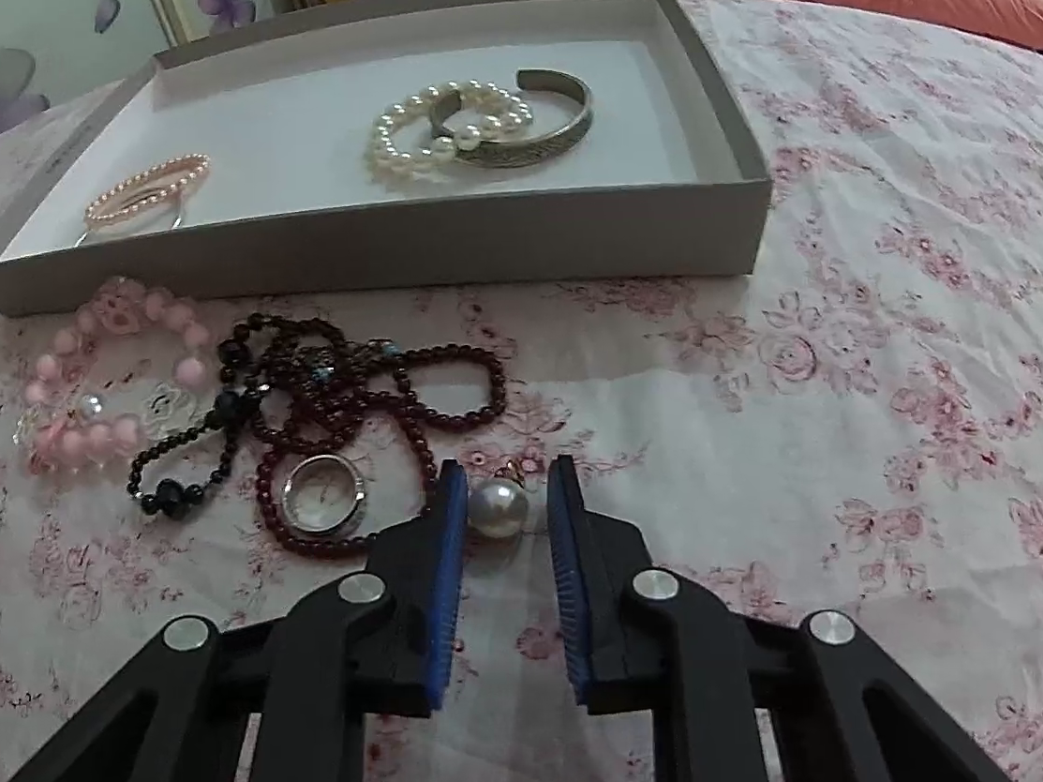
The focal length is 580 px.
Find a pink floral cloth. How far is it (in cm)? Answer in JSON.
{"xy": [969, 414], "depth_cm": 12.1}
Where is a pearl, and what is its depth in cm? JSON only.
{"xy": [496, 503], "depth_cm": 11.9}
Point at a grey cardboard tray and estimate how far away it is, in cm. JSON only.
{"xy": [688, 223], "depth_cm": 14.7}
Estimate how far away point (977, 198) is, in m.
0.176
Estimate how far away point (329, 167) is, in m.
0.226
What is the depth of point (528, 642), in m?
0.107
